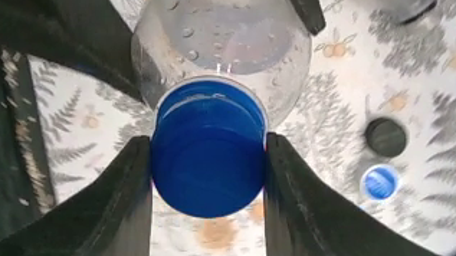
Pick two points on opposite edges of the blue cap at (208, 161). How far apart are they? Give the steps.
Real size ≈ 3.6 cm
Opposite edges: (208, 79), (208, 217)
Size in pixels = 217 - 79 = 138 px
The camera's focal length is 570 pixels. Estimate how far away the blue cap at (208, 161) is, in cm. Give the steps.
Depth = focal length · real size / size in pixels = 570 · 3.6 / 138 = 14.9 cm
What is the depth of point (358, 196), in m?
0.433
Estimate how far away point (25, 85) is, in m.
0.435
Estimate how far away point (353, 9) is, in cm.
42.4
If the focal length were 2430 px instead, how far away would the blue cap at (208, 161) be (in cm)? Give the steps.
Depth = focal length · real size / size in pixels = 2430 · 3.6 / 138 = 63.4 cm
